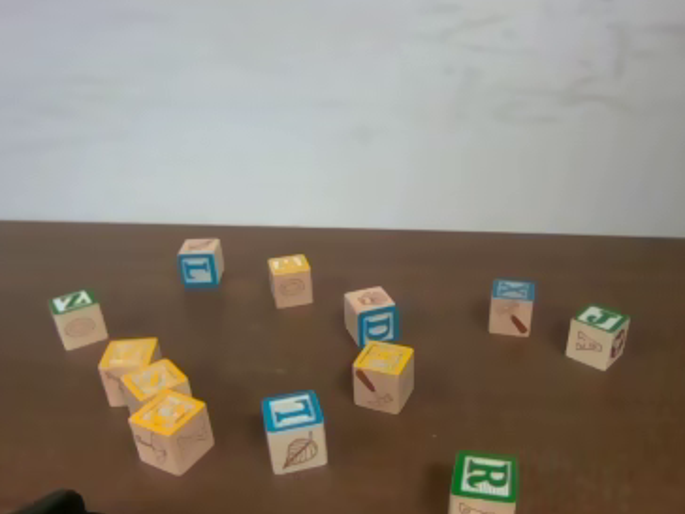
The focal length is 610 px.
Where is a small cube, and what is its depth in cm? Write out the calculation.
Pixel: (597, 336)
Endpoints: (588, 363), (606, 310)
Size in pixels = √((606 − 588)² + (363 − 310)²) = 56 px
Physical size ≈ 3.8 cm
Depth = focal length × physical size ÷ size in pixels = 610 × 3.8 ÷ 56 = 41.4 cm
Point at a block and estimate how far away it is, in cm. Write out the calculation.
Pixel: (484, 486)
Endpoints: (450, 494), (513, 502)
Size in pixels = √((513 − 450)² + (502 − 494)²) = 64 px
Physical size ≈ 2.9 cm
Depth = focal length × physical size ÷ size in pixels = 610 × 2.9 ÷ 64 = 27.6 cm
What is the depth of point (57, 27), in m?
0.558
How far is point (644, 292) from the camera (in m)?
0.506
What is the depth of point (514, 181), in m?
0.591
